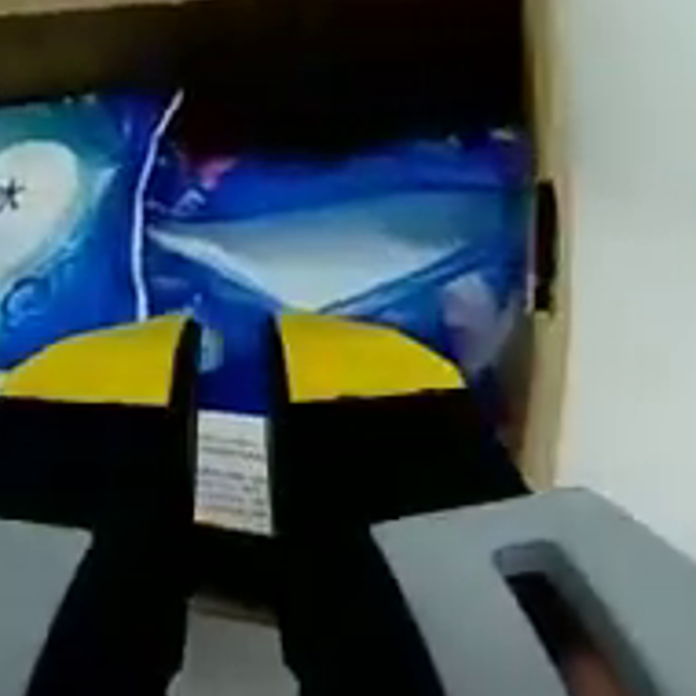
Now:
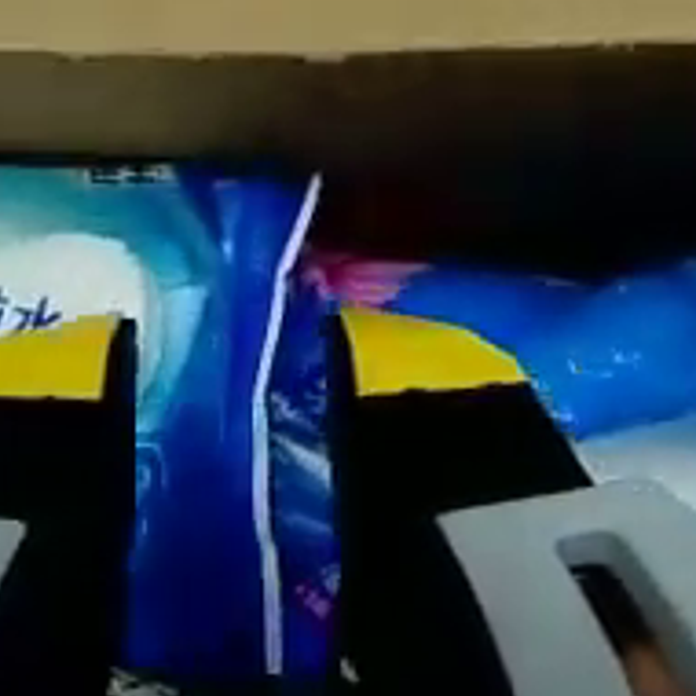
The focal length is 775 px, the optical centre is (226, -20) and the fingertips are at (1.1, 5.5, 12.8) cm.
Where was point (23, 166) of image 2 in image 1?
out of view
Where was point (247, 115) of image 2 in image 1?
[140, 54]
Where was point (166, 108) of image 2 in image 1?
[93, 54]
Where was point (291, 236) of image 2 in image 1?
[162, 120]
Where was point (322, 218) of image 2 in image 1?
[183, 114]
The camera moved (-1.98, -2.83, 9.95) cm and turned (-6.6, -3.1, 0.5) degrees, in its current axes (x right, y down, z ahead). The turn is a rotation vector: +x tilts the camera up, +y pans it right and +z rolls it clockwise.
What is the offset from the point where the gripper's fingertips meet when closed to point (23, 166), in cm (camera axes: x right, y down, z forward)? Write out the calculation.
Same point in image 1: out of view, so can't triangulate
Depth by eye ≈ 17.7 cm
Right of the camera ≈ -4.8 cm
Down from the camera ≈ 4.5 cm
Offset = (right, down, depth) − fingertips = (-4.8, 4.5, 17.7) − (1.1, 5.5, 12.8) = (-5.9, -1.0, 4.9) cm
Would the fingertips close on that exact spot? no
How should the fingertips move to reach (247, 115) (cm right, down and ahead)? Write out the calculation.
Same point in image 1: (140, 54)
Lens distortion: small
Without the rotation = (140, 54) rotated by (6.6, 3.1, -0.5) degrees = (183, -35)
Shift in y = -35 − 115 = -150 px
Pixels from centre = -35 − (-20) = -15 px
Depth = (focal length × move down − pixels from centre × move ahead) / shift = (775 × (-2.83) − (-15) × 9.95) / (-150) = (-2193.25 − (-149.25)) / (-150) = -2044 / (-150) = 13.6 cm
Right of the camera = (x − centre x) × depth / focal length = (247 − 226) × 13.6 / 775 = 0.4 cm
Down from the camera = (y − centre y) × depth / focal length = (115 − (-20)) × 13.6 / 775 = 2.4 cm
Offset = (right, down, depth) − fingertips = (0.4, 2.4, 13.6) − (1.1, 5.5, 12.8) = (-0.7, -3.1, 0.8) cm
Would the fingertips close on that exact spot? no
